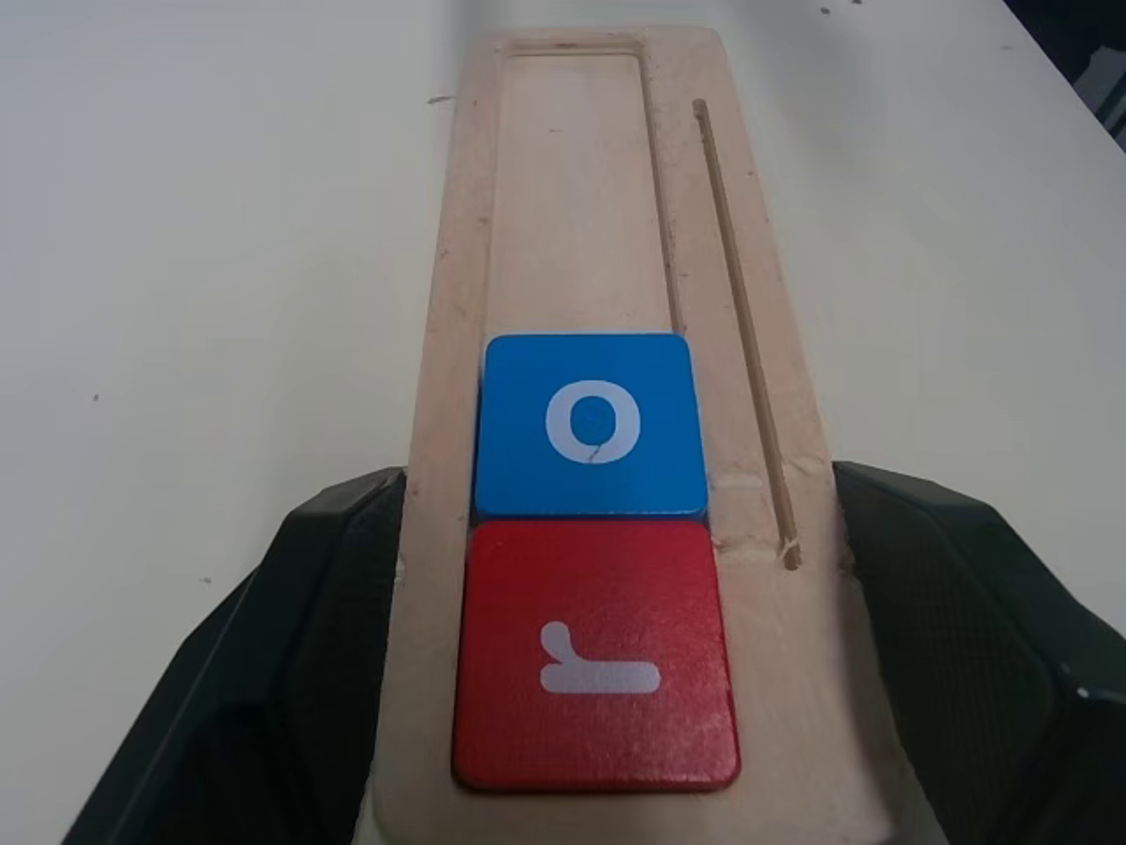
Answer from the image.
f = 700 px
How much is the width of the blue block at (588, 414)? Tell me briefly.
3.0 centimetres or so.
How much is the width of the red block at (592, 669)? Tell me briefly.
3.0 centimetres or so.
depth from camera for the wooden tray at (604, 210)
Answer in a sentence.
The depth is 12.7 centimetres.
